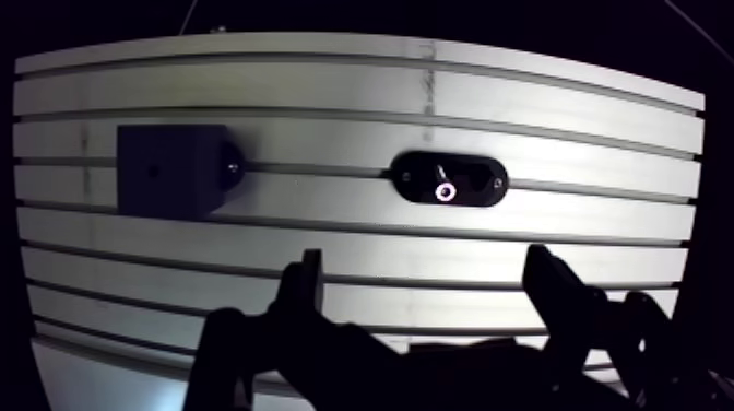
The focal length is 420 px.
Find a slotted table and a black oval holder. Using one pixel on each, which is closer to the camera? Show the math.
Slotted table: pixel (327, 235), depth: about 38.0 cm
Black oval holder: pixel (483, 178), depth: about 33.7 cm
Compare the depths: 33.7 < 38.0
Closer to the camera: black oval holder
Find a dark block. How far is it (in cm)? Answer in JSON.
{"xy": [169, 165], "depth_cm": 30.2}
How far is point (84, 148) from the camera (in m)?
0.37
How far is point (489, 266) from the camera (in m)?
0.38
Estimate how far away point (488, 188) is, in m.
0.34
